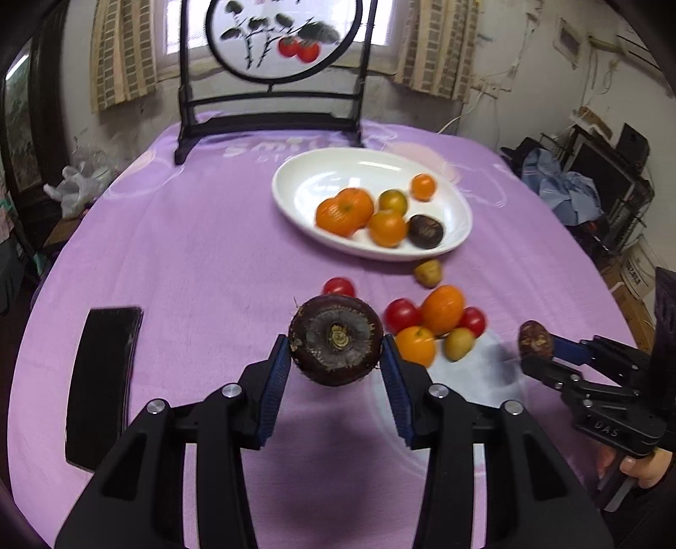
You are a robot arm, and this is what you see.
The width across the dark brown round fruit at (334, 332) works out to 4.1 cm.
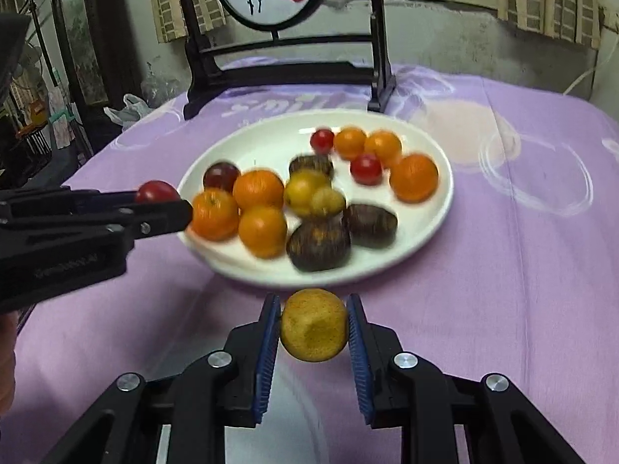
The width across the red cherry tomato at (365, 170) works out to 3.0 cm.
